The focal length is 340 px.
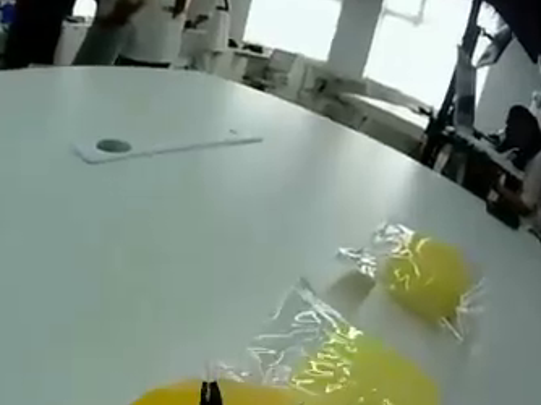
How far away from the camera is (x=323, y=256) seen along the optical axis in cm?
28.5

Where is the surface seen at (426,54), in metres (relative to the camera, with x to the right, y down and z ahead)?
(2.295, -2.075, 4.194)

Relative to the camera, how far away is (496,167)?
0.76 meters

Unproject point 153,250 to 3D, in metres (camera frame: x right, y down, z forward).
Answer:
(-0.080, 0.033, 0.224)

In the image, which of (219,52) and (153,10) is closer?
(153,10)

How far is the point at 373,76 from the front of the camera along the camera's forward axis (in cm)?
469.0

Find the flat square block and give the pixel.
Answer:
(373, 397)

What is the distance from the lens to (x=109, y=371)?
0.13 m

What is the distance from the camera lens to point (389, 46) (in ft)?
14.63

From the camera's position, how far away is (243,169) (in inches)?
16.07

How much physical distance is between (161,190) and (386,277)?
0.21m

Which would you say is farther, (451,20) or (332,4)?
(332,4)

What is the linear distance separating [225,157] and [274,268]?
21.2 cm

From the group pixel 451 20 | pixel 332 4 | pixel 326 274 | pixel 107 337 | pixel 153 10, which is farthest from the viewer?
pixel 332 4

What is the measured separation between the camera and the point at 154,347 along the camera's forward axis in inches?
6.11

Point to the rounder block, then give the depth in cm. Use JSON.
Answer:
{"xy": [425, 272], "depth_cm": 24.4}

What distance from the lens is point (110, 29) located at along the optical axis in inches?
63.79

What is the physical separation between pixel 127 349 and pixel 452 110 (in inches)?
45.58

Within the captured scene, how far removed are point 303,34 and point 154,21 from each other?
13.282ft
